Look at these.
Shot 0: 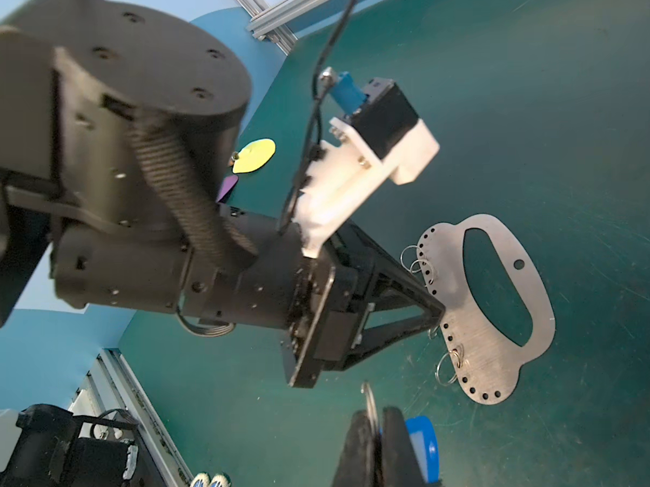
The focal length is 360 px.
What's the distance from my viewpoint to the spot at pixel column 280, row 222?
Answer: 18.9 cm.
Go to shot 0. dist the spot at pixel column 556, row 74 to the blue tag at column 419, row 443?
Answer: 35.4 cm.
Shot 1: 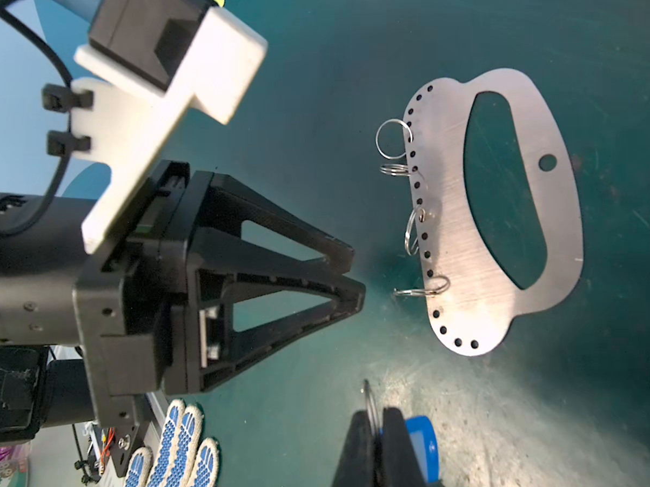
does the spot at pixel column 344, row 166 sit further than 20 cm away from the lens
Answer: Yes.
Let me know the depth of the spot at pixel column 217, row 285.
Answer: 15.0 cm.
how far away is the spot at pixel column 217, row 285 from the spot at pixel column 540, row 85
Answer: 17.4 cm.
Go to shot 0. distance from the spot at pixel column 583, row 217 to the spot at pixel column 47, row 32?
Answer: 30.0 cm.
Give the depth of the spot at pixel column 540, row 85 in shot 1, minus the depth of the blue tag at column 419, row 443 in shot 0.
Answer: 8.3 cm.
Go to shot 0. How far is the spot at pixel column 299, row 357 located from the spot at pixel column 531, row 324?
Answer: 15.9 cm.
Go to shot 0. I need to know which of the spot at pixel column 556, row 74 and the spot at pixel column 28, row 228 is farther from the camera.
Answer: The spot at pixel column 556, row 74.
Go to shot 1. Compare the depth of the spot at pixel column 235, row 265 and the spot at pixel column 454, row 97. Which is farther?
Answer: The spot at pixel column 454, row 97.
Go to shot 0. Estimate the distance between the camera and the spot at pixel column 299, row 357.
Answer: 20.4 cm.
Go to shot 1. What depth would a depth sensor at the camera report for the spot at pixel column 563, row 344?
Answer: 14.4 cm.
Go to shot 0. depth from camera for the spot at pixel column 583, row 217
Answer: 24.0 cm.
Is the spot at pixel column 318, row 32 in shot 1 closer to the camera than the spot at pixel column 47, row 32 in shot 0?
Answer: No.
